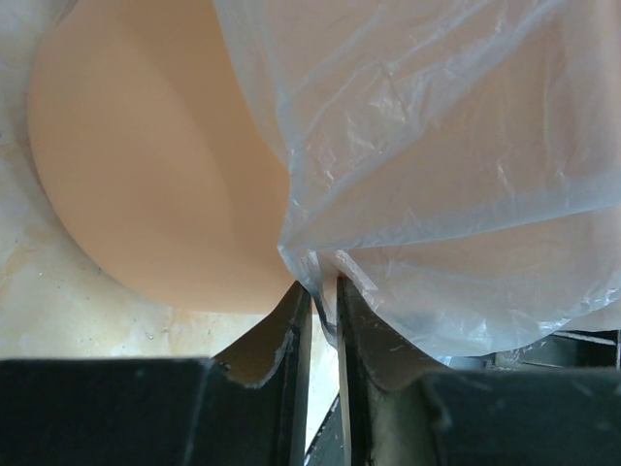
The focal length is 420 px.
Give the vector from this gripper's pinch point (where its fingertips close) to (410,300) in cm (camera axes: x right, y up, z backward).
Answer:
(3.2, -0.5, -0.3)

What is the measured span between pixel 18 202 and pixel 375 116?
0.179m

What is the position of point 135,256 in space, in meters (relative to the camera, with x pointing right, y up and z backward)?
(-0.085, -0.012, -0.207)

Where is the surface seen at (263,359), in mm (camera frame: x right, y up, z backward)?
(-9, -24, -79)

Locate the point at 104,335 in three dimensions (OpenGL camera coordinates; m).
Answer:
(-0.112, -0.056, -0.230)

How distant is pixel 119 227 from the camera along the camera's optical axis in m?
0.199

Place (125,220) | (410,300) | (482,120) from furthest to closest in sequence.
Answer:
1. (125,220)
2. (410,300)
3. (482,120)

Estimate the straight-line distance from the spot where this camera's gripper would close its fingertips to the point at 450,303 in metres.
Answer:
0.048

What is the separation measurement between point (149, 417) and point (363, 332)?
68 mm

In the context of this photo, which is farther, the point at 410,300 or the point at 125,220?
the point at 125,220

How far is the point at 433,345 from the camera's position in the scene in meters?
0.157

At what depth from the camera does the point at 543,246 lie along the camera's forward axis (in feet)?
0.467

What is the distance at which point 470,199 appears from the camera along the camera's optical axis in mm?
135

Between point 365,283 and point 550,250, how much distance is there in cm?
6.6

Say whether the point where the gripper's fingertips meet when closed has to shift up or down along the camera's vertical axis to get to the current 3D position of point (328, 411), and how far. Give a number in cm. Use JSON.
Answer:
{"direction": "down", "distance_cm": 14.9}

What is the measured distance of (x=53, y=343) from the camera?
209 millimetres

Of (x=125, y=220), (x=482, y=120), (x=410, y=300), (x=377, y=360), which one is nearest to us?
(x=377, y=360)

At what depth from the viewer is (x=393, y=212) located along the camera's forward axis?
136 mm

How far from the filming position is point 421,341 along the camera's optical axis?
156 mm

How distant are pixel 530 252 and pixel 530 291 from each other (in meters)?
0.016

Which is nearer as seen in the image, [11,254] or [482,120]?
[482,120]

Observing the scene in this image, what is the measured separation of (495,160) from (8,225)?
8.42 inches

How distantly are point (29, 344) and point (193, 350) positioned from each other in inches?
3.90

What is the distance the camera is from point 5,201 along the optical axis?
0.201 m

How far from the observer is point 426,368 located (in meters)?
0.075

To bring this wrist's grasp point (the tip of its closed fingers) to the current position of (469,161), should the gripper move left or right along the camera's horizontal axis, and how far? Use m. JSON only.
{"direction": "right", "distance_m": 0.047}

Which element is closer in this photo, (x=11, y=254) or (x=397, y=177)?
(x=397, y=177)
